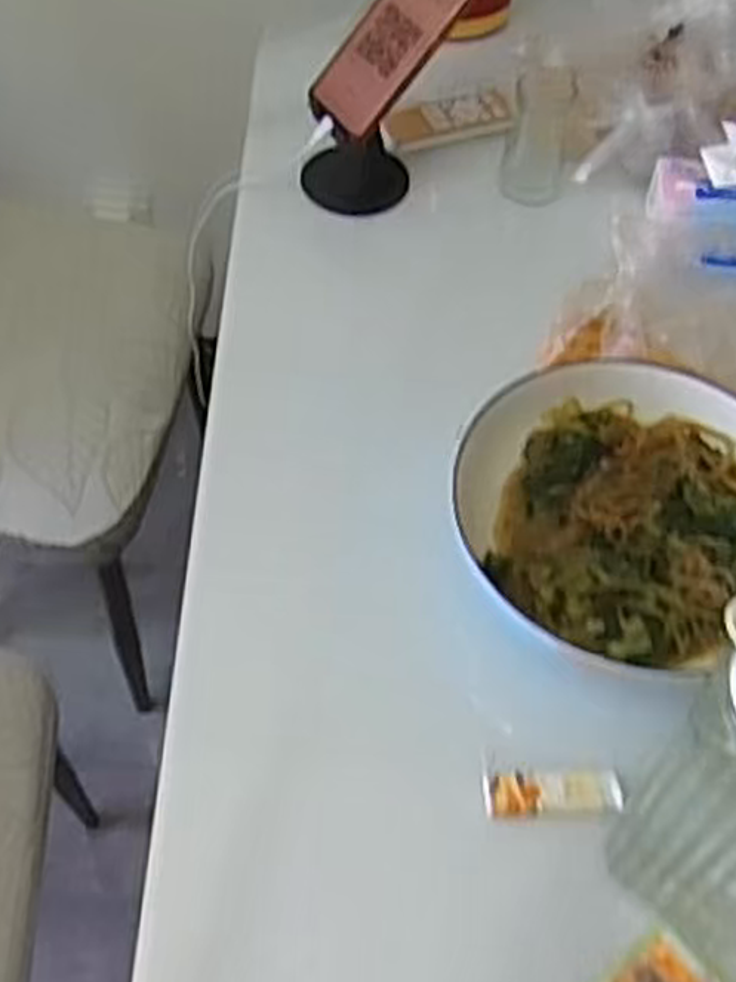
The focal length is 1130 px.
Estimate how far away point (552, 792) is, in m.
0.645
